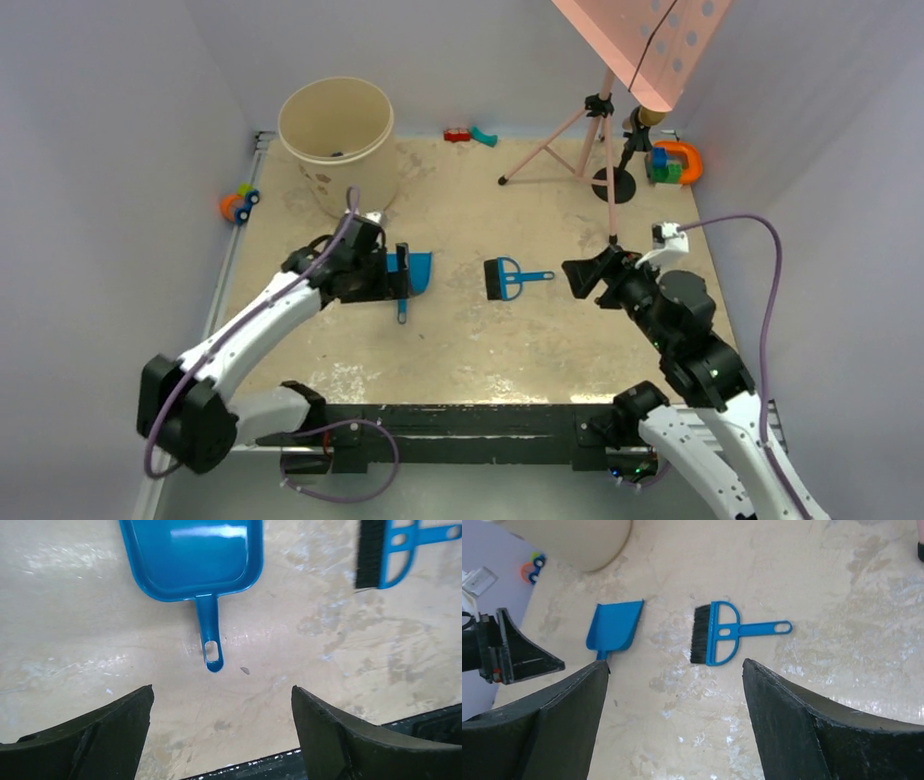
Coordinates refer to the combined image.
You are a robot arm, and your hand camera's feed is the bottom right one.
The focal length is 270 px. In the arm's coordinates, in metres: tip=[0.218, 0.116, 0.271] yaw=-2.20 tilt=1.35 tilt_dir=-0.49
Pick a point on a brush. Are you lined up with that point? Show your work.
Brush: at (715, 633)
Where the gripper would land, going straight down: (784, 736)
Error right in the picture ≈ -0.073 m
Error up in the picture ≈ 0.158 m
Picture right, in the arm's axes = (cos(yaw), sin(yaw)) = (cos(-2.20), sin(-2.20)) = (-0.589, -0.808)
Picture up, in the arm's axes = (-sin(yaw), cos(yaw)) = (0.808, -0.589)
Move = error right × picture right + error up × picture up = -0.073 × (-0.589, -0.808) + 0.158 × (0.808, -0.589) = (0.171, -0.034) m
Goal = tip + move = (0.218, 0.116) + (0.171, -0.034) = (0.389, 0.082) m
Distance to move = √(0.171² + (-0.034)²) = 0.174 m
Lined up (within 0.02 m)? 0.174 ≥ 0.02, so no
